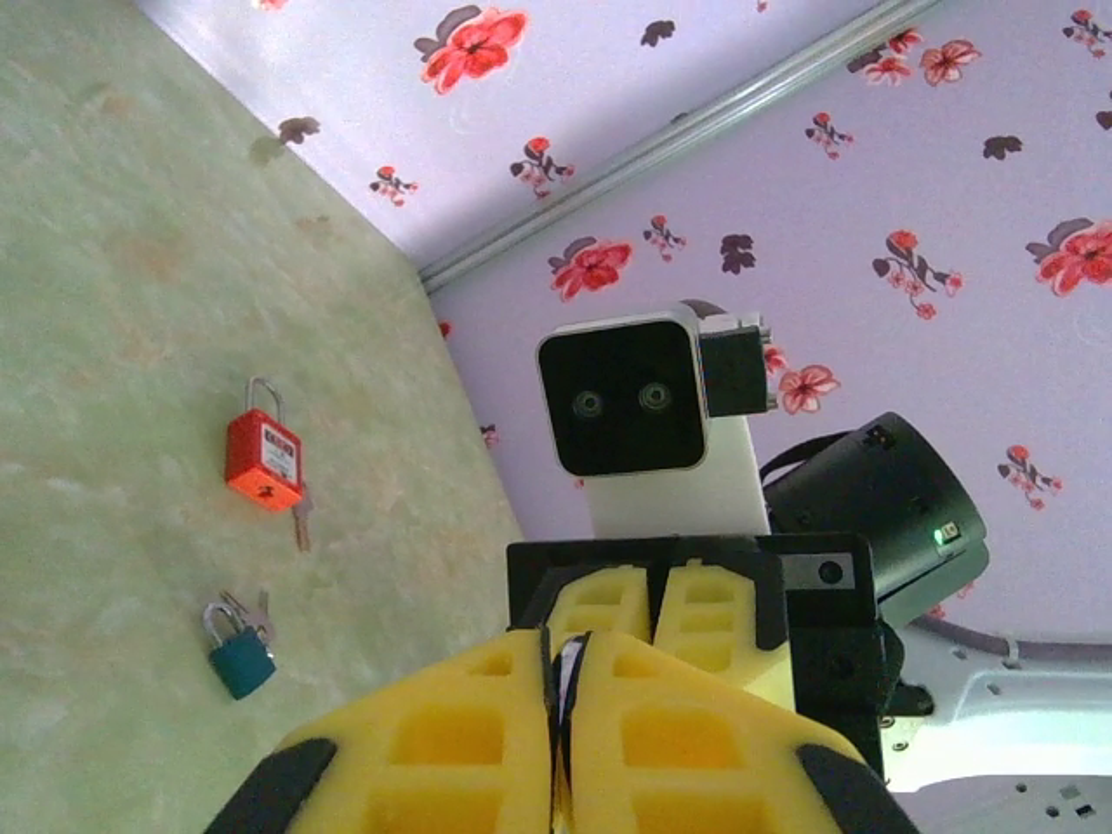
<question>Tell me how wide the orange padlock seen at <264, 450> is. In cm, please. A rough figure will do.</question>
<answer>approx. 4 centimetres</answer>
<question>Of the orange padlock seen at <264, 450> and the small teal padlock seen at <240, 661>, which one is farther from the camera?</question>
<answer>the orange padlock</answer>
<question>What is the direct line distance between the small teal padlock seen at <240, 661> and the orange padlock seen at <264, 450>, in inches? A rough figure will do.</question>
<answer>approx. 5 inches</answer>
